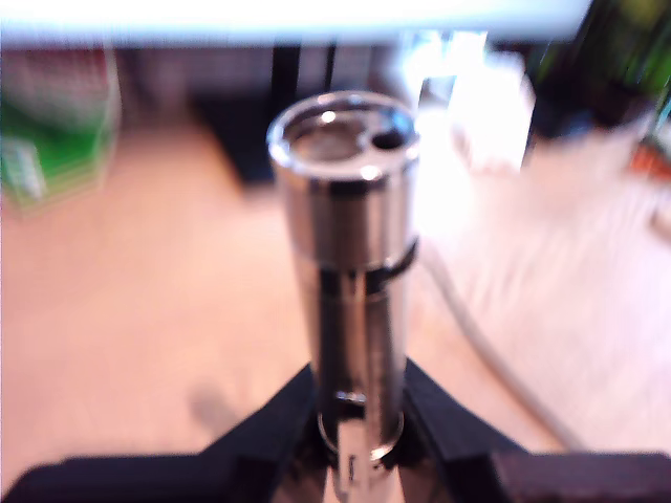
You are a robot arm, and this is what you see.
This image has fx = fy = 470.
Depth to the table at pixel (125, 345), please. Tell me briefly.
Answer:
Depth: 11.1in.
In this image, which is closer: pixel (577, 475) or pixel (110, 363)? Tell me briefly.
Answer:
Should be pixel (577, 475).
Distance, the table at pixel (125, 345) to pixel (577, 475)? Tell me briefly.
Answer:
Roughly 10.9in.
